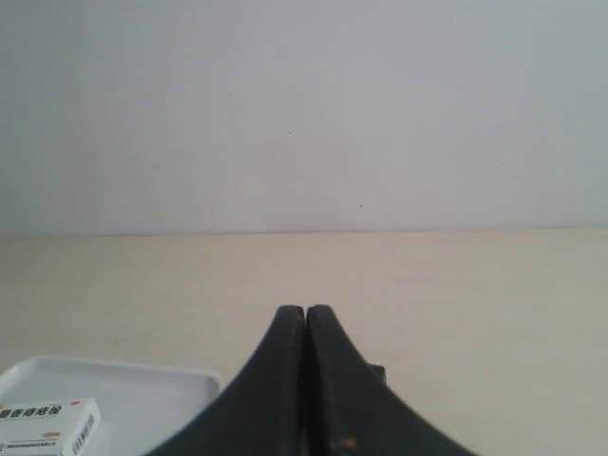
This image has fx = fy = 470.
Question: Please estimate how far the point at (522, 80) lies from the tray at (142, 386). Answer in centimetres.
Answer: 51.9 cm

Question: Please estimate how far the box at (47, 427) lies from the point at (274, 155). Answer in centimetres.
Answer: 40.1 cm

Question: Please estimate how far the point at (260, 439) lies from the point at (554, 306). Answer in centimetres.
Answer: 49.6 cm

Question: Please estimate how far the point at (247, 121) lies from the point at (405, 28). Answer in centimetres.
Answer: 23.1 cm

